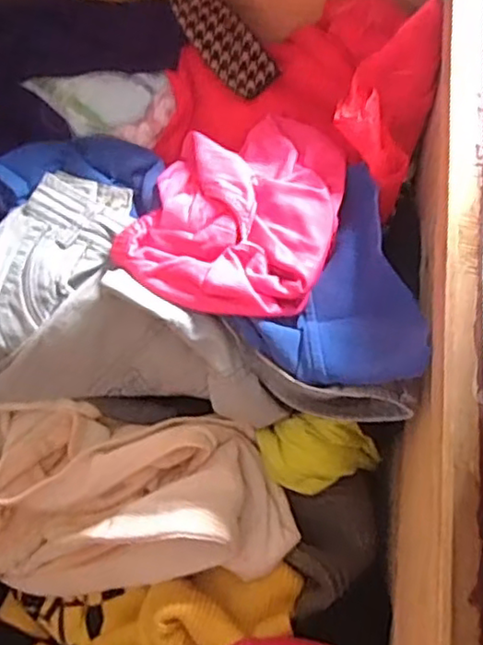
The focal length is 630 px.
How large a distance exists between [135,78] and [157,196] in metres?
0.13

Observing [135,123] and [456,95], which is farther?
[135,123]

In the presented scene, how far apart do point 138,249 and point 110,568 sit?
23.3 centimetres

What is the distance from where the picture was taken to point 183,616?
1.466ft

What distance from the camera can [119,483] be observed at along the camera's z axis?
1.594 ft

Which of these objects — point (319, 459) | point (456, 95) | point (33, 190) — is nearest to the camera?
point (456, 95)

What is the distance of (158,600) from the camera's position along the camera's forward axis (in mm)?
463

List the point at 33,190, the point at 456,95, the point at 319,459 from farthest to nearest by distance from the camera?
the point at 33,190, the point at 319,459, the point at 456,95

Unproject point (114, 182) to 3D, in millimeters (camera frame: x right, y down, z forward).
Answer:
(-106, -118, 511)

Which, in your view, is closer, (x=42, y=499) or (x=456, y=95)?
(x=456, y=95)

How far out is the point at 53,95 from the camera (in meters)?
0.53

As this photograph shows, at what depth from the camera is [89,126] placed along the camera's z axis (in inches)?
20.67

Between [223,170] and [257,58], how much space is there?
13.9 cm

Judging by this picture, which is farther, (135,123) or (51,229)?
(135,123)

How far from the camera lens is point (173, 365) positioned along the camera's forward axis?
0.47 m

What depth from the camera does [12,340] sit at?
0.46 m

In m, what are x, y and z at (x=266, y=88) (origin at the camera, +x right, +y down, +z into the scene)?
(0.022, -0.208, 0.532)

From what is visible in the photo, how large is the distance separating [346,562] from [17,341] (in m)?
0.27

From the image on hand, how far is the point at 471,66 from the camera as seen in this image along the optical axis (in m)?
0.41

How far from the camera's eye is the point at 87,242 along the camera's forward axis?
0.47m

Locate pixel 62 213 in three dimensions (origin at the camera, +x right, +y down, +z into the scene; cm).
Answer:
(-13.9, -8.6, 48.1)

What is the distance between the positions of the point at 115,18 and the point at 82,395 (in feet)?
1.07

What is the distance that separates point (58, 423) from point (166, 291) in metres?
0.16
